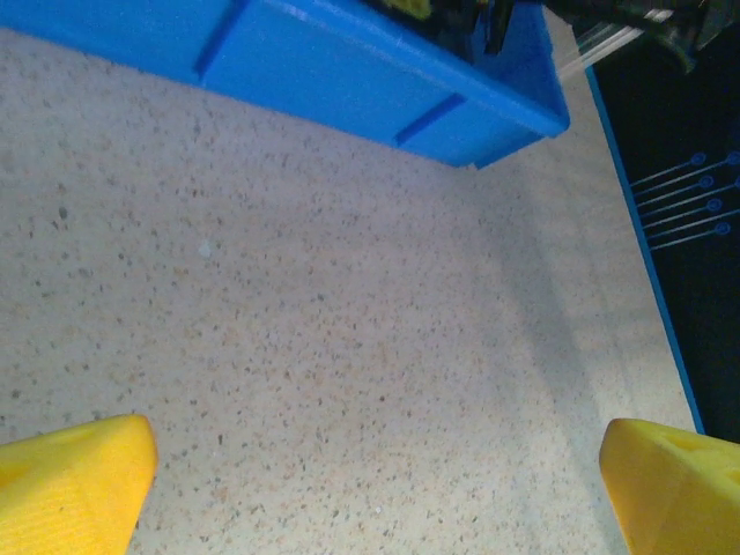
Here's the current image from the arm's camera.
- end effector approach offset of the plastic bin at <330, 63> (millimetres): 201
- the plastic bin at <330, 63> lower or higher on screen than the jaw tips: higher
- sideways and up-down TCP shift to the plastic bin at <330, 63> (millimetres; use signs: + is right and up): (-27, 66)
